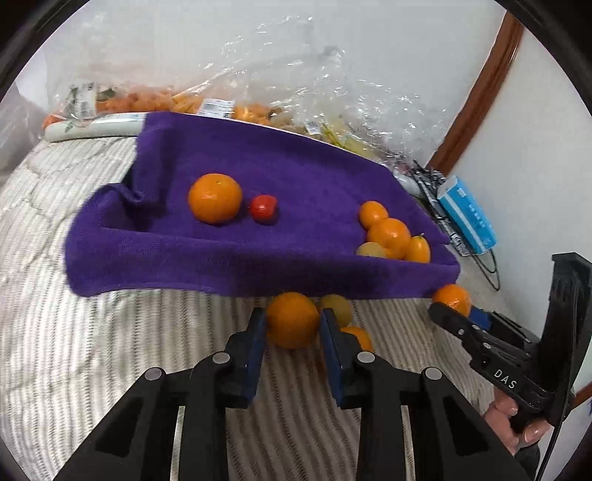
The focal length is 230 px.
Does the round orange at pixel (292, 319) lie beyond 0.068 meters of the camera? Answer yes or no.
=> Yes
The point at (281, 409) — depth in m? Just the number.
=> 0.107
The point at (293, 223) is further than the point at (388, 359) by how much in m? Just the number.
=> 0.051
For this image, determine the depth of the point at (205, 164). (in m) Just the number.
=> 0.214
From where this photo was taken, how far away is the point at (454, 379) in m? Just the number.
=> 0.155
Next, the distance between the point at (281, 409) and the round orange at pixel (292, 319). (in m) Just the number.
=> 0.054
Can you estimate how far the point at (454, 379) is from the point at (205, 164) in m? Just the number.
=> 0.335
